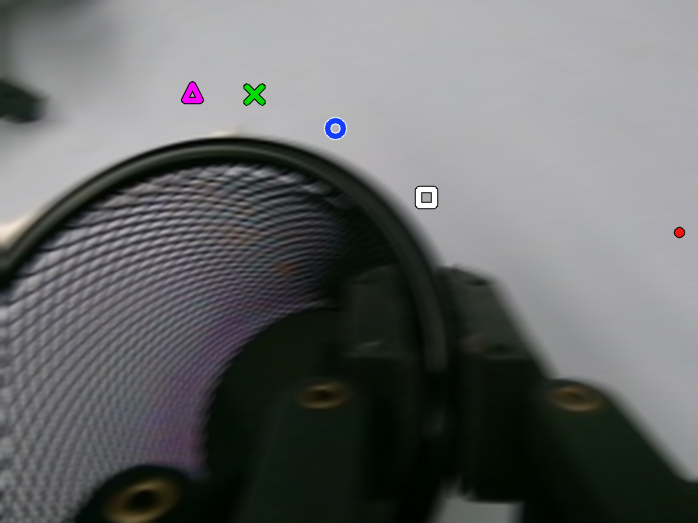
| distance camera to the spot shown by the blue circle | 10.0 in |
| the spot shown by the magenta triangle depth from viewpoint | 11.0 in |
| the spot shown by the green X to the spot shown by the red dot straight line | 8.0 in |
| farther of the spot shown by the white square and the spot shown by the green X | the spot shown by the green X |
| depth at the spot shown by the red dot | 8.1 in |
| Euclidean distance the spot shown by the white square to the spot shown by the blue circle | 2.3 in |
